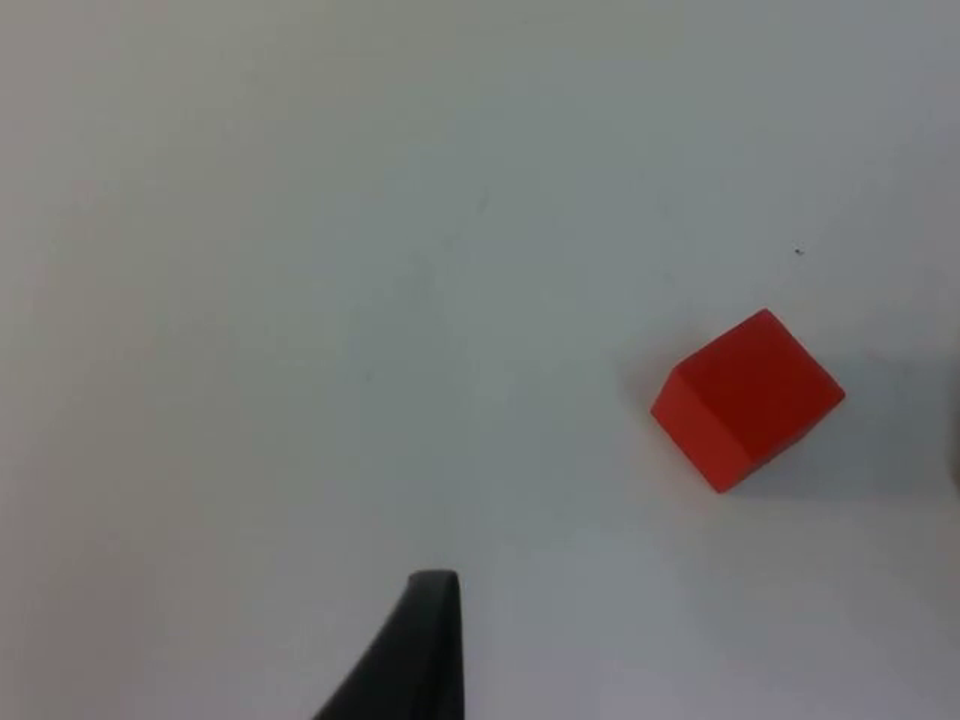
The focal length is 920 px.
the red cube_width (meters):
0.065
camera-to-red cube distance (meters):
0.360
